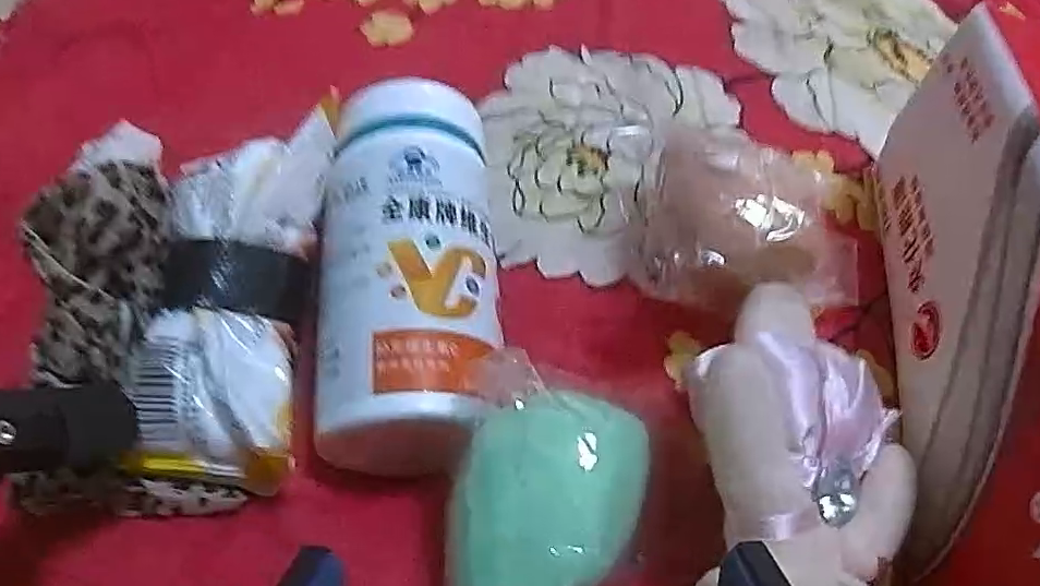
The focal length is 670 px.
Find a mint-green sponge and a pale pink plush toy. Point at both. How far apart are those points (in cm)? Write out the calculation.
Mint-green sponge: pixel (545, 512), depth ≈ 12.9 cm
Pale pink plush toy: pixel (796, 435), depth ≈ 13.5 cm
Gap across the image ≈ 5.5 cm
Depth gap = 13.5 − 12.9 = 0.6 cm
Straight-line distance = √(gap across the image² + depth gap²) = √(5.5² + 0.6²) = 5.5 cm
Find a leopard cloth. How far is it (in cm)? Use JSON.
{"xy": [98, 239], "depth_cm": 15.0}
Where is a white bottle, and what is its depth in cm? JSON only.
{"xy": [414, 272], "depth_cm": 15.7}
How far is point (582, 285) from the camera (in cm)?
19.4
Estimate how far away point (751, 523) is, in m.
0.133
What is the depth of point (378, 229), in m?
0.162
